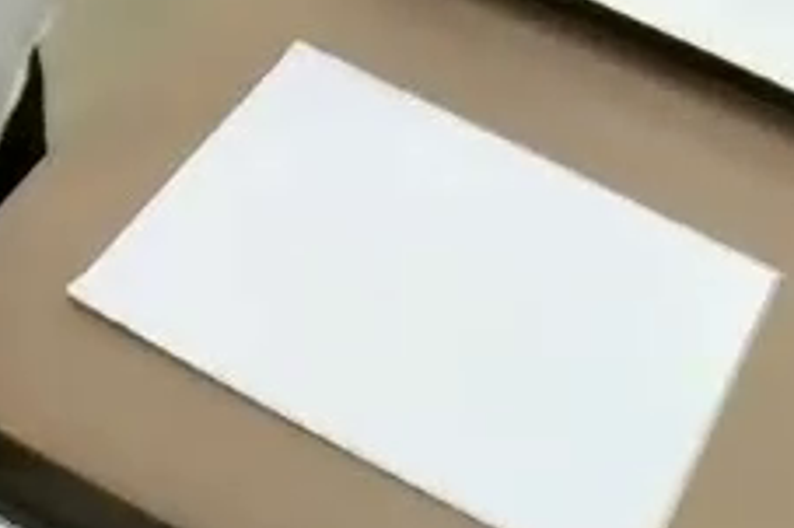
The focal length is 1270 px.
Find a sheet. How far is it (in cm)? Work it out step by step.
Position in the image: (435, 305)
Endpoints: (177, 172), (708, 438)
Span in the image = √((708 - 177)² + (438 - 172)²) = 594 px
Actual span ≈ 30.1 cm
Depth = focal length · actual span / span in the image = 1270 · 30.1 / 594 = 64.4 cm
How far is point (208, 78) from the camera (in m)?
0.665
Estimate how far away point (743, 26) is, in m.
0.762
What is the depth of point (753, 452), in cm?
60.6
